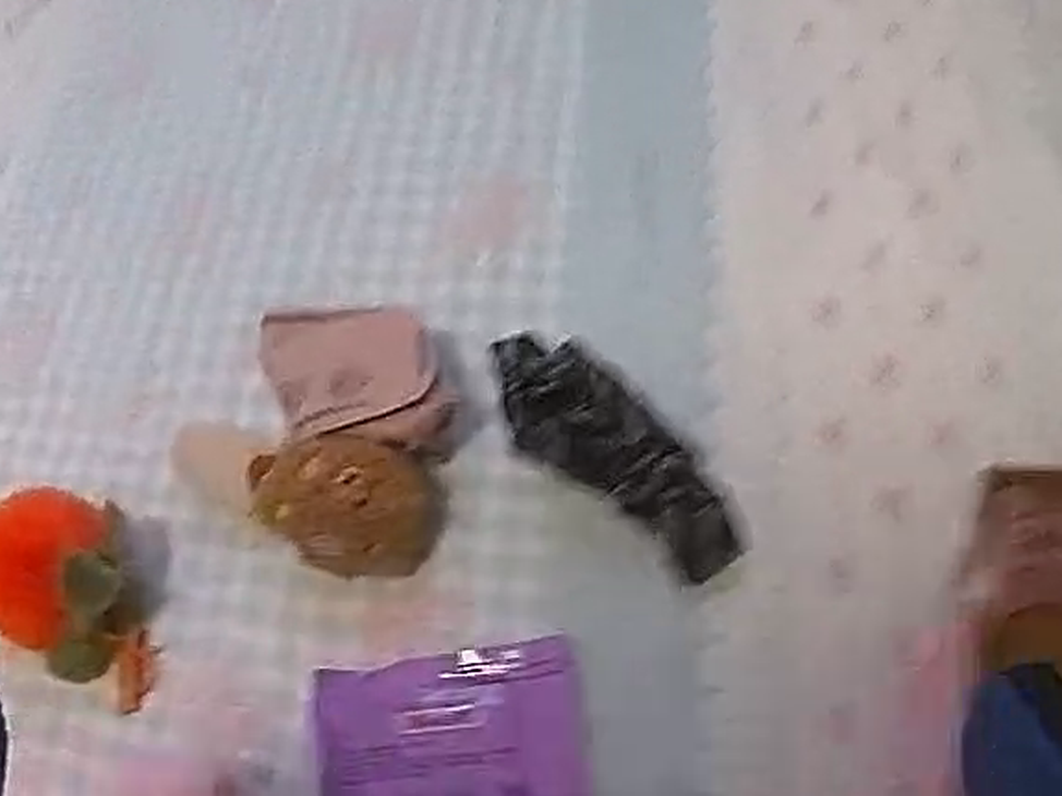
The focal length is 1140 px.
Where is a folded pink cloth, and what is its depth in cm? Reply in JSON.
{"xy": [351, 372], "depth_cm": 48.5}
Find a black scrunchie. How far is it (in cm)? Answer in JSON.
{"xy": [610, 457], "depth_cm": 44.6}
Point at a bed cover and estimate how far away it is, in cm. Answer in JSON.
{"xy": [1027, 126], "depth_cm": 51.3}
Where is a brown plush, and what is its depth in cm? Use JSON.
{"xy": [344, 501], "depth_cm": 45.1}
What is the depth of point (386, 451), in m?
0.46
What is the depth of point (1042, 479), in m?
0.33
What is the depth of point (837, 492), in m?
0.45
